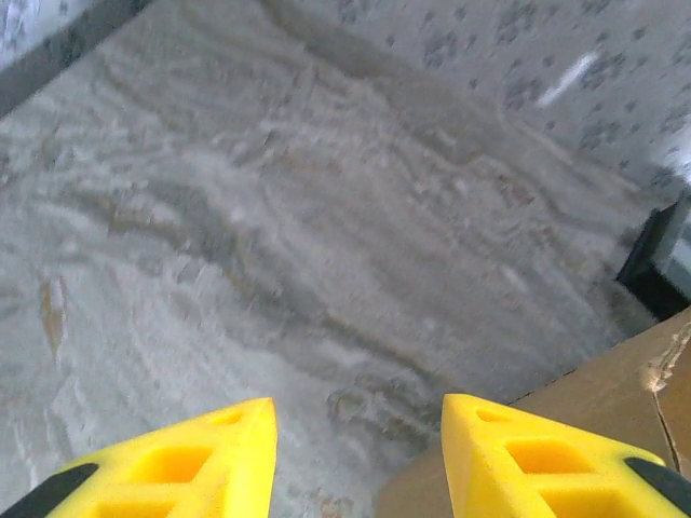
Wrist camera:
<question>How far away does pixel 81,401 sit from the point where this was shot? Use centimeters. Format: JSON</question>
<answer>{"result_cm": 24.0}</answer>
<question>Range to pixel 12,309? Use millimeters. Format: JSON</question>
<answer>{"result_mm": 251}</answer>
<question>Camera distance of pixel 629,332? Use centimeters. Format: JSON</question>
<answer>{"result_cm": 42.4}</answer>
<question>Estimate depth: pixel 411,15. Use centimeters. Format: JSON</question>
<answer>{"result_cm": 48.4}</answer>
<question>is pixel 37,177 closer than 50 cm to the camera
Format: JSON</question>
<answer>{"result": true}</answer>
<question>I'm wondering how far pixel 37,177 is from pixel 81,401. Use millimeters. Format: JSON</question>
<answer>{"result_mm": 165}</answer>
